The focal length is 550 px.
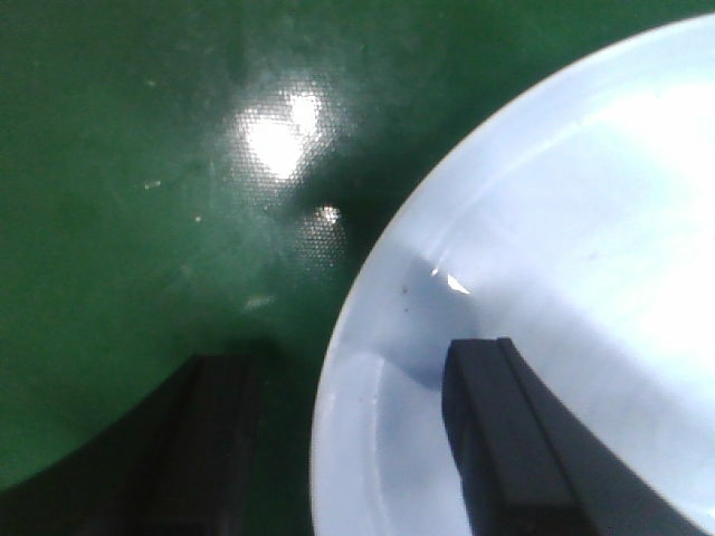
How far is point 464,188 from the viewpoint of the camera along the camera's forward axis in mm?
117

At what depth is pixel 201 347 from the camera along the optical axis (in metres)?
0.131

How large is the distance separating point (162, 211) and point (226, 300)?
2.5 centimetres

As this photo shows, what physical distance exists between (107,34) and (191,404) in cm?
8.1

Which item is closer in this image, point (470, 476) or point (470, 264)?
point (470, 476)

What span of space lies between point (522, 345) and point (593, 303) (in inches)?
0.74

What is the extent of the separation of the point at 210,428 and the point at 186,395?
1.0 cm

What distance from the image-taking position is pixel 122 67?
12.1 centimetres

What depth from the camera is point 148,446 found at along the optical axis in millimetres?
77

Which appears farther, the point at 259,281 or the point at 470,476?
the point at 259,281

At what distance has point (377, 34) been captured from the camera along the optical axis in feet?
0.389

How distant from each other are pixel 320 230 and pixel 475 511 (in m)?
0.065

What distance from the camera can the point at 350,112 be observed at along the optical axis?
0.121 meters

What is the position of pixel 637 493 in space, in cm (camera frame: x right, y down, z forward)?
(3.6, 3.1, 6.9)

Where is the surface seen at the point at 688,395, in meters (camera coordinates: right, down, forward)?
(0.077, 0.035, 0.127)

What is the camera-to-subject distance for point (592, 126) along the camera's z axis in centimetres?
11.8

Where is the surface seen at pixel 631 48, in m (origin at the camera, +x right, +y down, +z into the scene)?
(0.056, -0.039, 0.111)

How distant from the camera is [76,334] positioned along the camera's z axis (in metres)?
0.130

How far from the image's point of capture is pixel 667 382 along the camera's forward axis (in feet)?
0.416

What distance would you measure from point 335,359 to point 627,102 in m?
0.082

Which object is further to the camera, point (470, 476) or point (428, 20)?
point (428, 20)
